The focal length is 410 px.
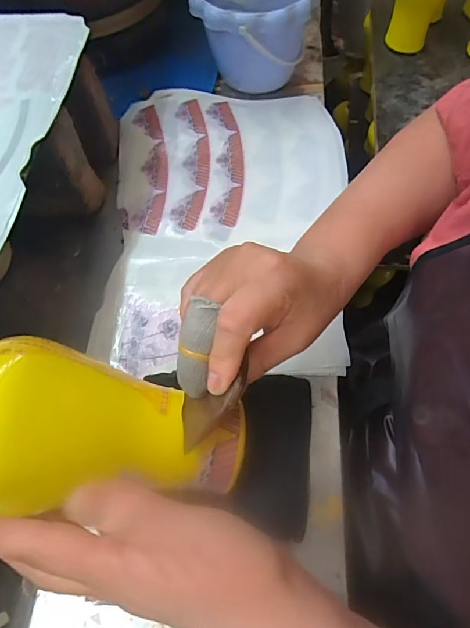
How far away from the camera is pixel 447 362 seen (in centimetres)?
23.3

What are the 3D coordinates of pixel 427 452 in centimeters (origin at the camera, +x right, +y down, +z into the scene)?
(12.0, 8.5, 23.9)

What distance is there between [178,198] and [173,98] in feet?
0.539

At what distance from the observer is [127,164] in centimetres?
54.0

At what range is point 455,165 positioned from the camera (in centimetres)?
31.7

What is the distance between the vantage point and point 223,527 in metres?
0.191

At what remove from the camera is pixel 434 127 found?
33.9cm

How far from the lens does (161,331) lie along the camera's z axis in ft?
1.393

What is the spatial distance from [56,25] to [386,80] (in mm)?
529

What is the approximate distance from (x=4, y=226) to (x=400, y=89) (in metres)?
0.669

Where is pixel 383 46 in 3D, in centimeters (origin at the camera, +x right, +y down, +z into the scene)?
(28.4, -49.8, 76.2)

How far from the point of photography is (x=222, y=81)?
610 mm

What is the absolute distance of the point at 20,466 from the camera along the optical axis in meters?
0.227

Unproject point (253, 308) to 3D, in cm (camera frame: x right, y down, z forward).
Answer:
(1.2, -0.2, 22.3)

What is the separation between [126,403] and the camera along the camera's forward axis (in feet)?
0.839

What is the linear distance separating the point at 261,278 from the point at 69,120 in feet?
1.029

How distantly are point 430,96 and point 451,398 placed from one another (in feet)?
2.145

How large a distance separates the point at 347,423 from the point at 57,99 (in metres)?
0.419

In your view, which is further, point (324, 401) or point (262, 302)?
point (324, 401)
